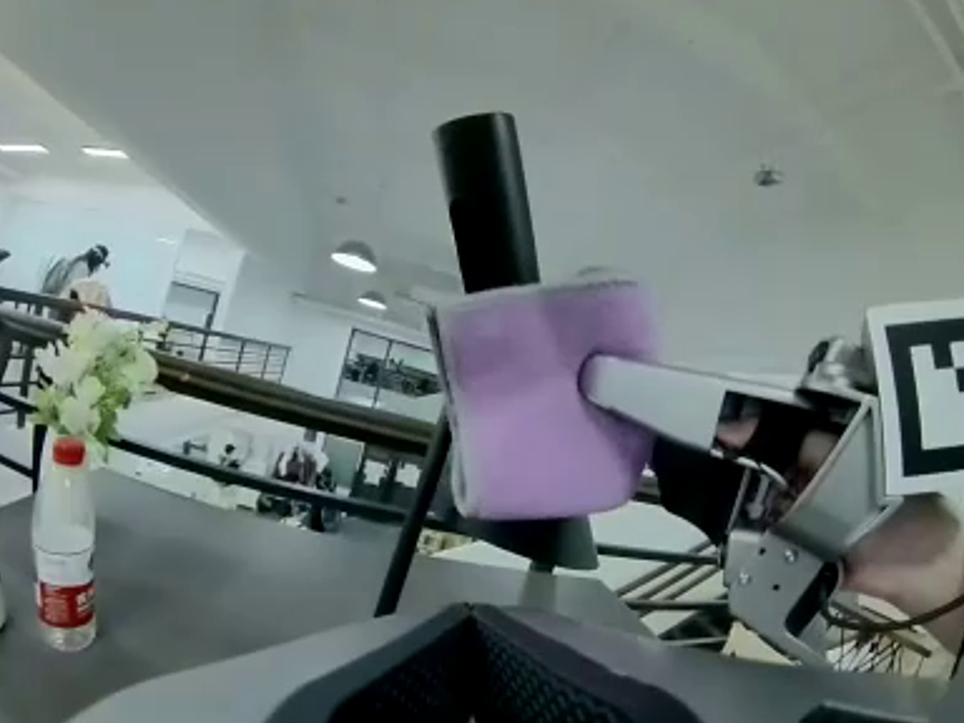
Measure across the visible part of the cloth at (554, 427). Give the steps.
Actual size ≈ 12.1 cm
Edges: (538, 287), (564, 514)
Size in pixels = sqrt((564 - 538)^2 + (514 - 287)^2) = 228 px
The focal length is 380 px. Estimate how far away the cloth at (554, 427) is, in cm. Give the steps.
Distance = focal length * actual size / size in pixels = 380 * 12.1 / 228 = 20.2 cm
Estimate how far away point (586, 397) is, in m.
0.192
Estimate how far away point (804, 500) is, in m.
0.108
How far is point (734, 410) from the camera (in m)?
0.132
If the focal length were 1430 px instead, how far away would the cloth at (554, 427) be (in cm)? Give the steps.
Distance = focal length * actual size / size in pixels = 1430 * 12.1 / 228 = 75.9 cm
